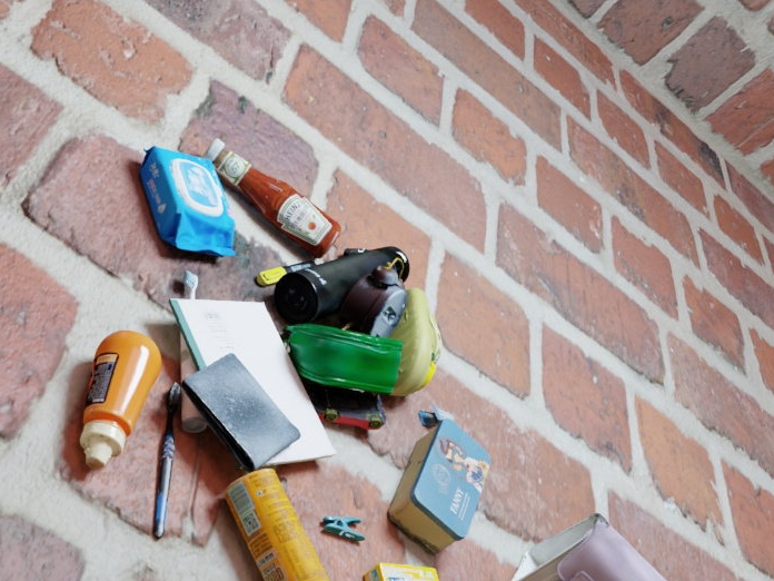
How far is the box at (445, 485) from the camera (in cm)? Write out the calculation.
Edge pixels: (463, 430), (417, 542)
Actual size: about 14.8 cm
Size in pixels = sqrt((463 - 417)^2 + (542 - 430)^2) = 121 px
Focal length: about 1020 px
Depth = focal length * actual size / size in pixels = 1020 * 14.8 / 121 = 124.8 cm
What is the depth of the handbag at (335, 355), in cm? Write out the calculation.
Edge pixels: (282, 337), (401, 360)
Actual size: about 14.6 cm
Size in pixels = sqrt((401 - 282)^2 + (360 - 337)^2) = 121 px
Depth = focal length * actual size / size in pixels = 1020 * 14.6 / 121 = 123.1 cm
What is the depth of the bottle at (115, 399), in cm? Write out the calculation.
Edge pixels: (148, 336), (87, 466)
Actual size: about 14.0 cm
Size in pixels = sqrt((148 - 87)^2 + (466 - 336)^2) = 144 px
Depth = focal length * actual size / size in pixels = 1020 * 14.0 / 144 = 99.2 cm
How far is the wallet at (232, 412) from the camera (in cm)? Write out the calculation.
Edge pixels: (206, 366), (275, 455)
Actual size: about 11.9 cm
Size in pixels = sqrt((275 - 206)^2 + (455 - 366)^2) = 113 px
Depth = focal length * actual size / size in pixels = 1020 * 11.9 / 113 = 107.4 cm
